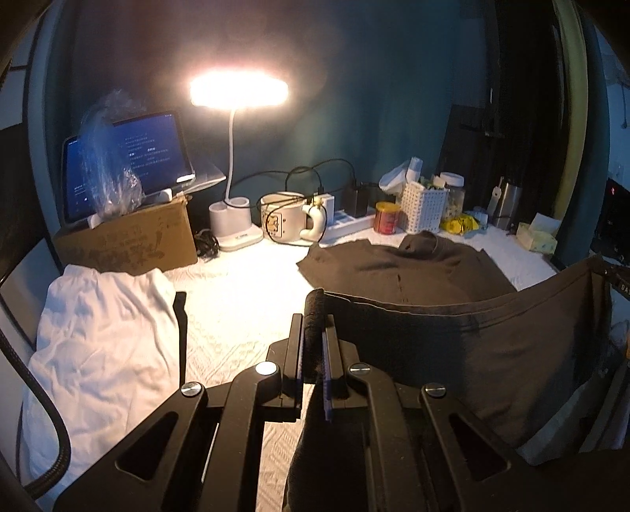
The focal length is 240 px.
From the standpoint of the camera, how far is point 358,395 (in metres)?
0.069

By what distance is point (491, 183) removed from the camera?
0.626 meters

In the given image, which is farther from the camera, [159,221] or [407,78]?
[407,78]

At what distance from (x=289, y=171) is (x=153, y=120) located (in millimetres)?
307

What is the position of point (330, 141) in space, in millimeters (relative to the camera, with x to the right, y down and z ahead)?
(35, -244, 453)

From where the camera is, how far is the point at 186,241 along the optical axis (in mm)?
379

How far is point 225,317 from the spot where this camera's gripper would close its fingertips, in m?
0.222

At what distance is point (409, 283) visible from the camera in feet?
1.250

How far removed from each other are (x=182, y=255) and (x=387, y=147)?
48.2 centimetres

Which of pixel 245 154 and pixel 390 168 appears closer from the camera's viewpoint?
pixel 245 154

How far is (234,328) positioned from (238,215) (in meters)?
0.258

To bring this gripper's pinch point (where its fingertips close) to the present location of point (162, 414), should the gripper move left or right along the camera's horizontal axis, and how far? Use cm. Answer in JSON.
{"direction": "left", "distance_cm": 4.4}

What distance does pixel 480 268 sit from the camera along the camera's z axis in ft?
1.229

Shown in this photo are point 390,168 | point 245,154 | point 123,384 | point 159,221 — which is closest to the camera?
point 123,384

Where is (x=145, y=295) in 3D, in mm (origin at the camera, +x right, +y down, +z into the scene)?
(-241, 50, 286)

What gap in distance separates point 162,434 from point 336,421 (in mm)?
53

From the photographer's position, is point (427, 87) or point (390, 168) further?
point (390, 168)

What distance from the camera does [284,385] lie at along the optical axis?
0.242 ft

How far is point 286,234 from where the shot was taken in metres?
0.481

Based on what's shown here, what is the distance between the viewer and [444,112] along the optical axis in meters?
0.425

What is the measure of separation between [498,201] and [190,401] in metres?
0.797

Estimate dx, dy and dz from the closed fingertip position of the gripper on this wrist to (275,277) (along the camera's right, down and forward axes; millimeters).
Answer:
(-61, -7, 262)

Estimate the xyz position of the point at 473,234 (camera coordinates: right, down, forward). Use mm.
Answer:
(428, -71, 545)

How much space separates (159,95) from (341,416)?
0.534 meters

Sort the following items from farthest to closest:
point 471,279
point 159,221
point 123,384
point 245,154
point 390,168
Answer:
1. point 390,168
2. point 245,154
3. point 471,279
4. point 159,221
5. point 123,384

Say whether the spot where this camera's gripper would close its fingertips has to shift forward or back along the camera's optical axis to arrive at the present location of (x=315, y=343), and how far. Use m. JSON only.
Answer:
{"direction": "back", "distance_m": 0.025}

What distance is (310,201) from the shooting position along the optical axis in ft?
1.574
